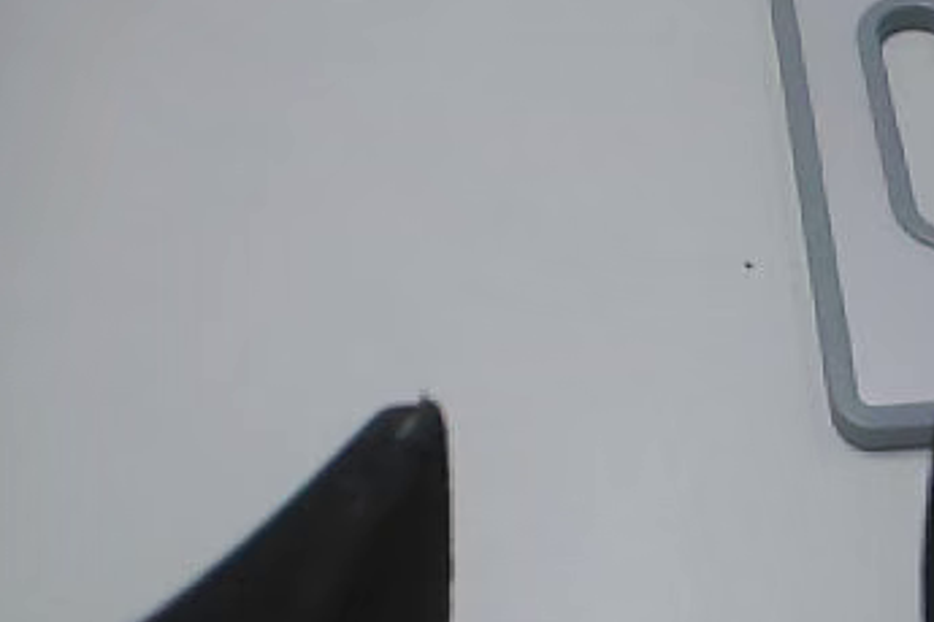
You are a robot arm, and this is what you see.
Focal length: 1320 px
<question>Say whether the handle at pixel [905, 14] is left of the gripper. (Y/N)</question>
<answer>N</answer>
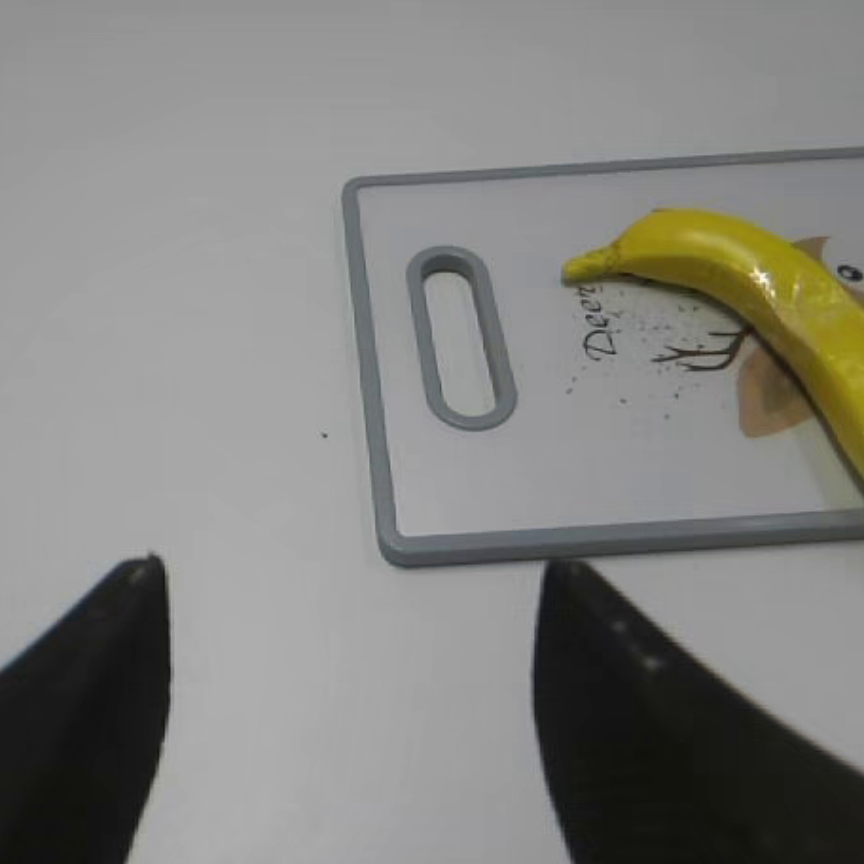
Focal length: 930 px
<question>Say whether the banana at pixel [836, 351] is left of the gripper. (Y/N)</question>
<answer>N</answer>
